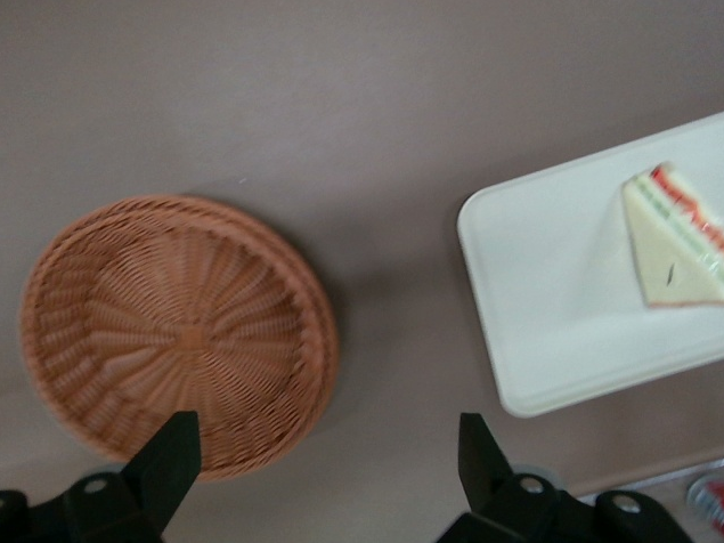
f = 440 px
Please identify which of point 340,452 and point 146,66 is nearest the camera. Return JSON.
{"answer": "point 146,66"}

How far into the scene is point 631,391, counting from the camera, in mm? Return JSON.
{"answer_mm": 509}

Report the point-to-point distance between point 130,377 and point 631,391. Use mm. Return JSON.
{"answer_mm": 562}

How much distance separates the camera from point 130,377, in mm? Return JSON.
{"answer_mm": 465}

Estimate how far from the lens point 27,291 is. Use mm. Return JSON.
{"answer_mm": 392}

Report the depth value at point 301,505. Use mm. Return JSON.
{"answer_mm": 531}

